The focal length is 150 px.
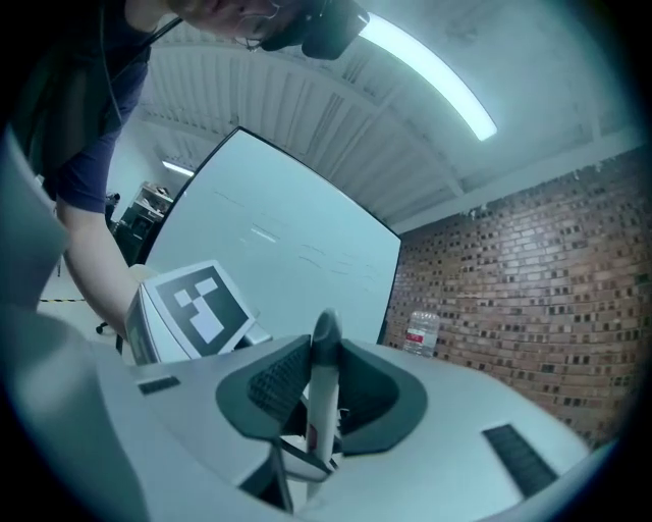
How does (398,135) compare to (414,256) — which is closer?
(398,135)

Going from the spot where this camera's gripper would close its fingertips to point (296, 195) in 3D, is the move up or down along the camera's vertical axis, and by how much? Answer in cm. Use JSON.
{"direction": "up", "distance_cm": 34.6}

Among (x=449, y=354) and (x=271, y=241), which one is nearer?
(x=271, y=241)

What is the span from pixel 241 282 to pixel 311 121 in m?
1.984

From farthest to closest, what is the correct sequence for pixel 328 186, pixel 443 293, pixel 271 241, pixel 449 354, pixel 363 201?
pixel 363 201, pixel 443 293, pixel 449 354, pixel 328 186, pixel 271 241

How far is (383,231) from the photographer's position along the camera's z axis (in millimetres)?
954

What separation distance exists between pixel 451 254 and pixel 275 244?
168.4cm

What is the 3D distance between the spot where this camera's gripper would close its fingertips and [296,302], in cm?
56.6

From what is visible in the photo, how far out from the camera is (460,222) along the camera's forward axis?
1335 mm

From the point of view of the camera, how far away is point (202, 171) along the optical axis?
0.493 m

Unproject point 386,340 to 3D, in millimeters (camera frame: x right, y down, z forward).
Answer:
(740, 997, 1639)

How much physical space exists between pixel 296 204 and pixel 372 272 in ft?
1.830

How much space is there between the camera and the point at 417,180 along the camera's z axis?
1.747 meters

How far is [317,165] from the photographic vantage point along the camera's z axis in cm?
215.0

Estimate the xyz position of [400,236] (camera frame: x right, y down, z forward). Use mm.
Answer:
(1174, -325, 2220)

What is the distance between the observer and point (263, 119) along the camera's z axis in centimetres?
157.5

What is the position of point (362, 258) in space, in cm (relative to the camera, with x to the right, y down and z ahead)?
(20.7, 0.8, 84.0)

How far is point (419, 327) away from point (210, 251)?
56.72 inches

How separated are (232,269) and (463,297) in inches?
66.91

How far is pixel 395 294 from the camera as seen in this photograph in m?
1.851

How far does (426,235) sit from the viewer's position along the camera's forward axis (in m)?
1.757

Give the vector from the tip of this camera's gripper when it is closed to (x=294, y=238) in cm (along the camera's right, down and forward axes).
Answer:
(-12.6, -13.7, 56.2)

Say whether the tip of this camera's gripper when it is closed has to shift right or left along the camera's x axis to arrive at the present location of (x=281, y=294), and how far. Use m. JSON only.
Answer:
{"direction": "left", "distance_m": 0.173}

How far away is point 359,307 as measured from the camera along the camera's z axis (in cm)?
79.8

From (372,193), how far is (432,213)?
970 mm

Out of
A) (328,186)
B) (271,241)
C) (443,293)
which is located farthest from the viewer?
(443,293)

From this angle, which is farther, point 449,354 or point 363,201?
point 363,201
